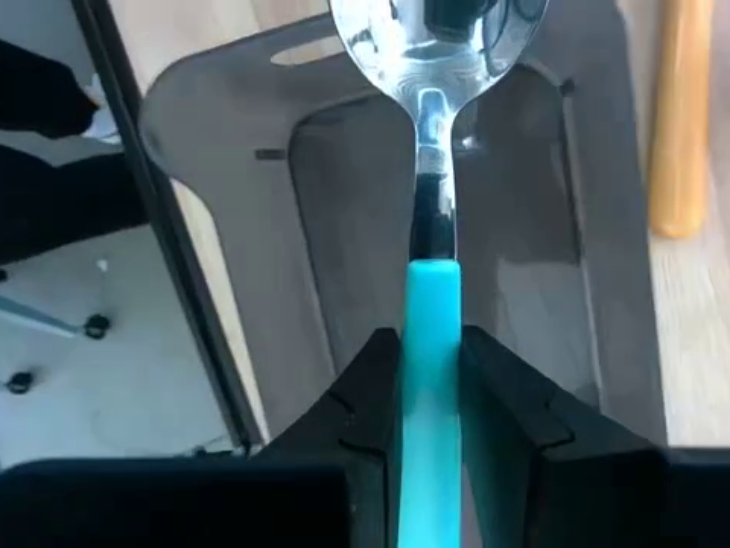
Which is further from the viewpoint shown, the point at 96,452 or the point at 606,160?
the point at 96,452

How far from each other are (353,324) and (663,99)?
15.7 centimetres

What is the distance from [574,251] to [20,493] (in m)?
0.20

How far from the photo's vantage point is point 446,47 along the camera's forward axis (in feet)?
0.35

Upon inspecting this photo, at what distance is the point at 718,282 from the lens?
0.18 meters

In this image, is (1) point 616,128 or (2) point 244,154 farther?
(2) point 244,154

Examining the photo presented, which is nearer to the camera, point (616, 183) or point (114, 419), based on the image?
point (616, 183)

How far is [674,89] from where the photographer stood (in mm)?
170

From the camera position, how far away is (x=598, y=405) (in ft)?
0.68

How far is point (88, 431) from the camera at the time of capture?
1.50 metres

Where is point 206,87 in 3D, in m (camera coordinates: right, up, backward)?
(-0.073, 0.086, -0.231)

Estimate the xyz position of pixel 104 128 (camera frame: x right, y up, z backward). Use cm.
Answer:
(-60.7, 33.9, -117.9)

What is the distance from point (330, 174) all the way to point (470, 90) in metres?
0.12

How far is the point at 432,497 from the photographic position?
0.288 feet

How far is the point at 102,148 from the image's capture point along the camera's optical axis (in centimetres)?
123.5

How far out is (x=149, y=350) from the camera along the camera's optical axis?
53.12 inches

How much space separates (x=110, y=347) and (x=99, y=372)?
0.09 m

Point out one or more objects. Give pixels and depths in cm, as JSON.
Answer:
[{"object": "dark grey bin", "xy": [516, 289], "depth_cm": 20.9}, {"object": "teal-handled spoon", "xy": [429, 152], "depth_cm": 10.3}]
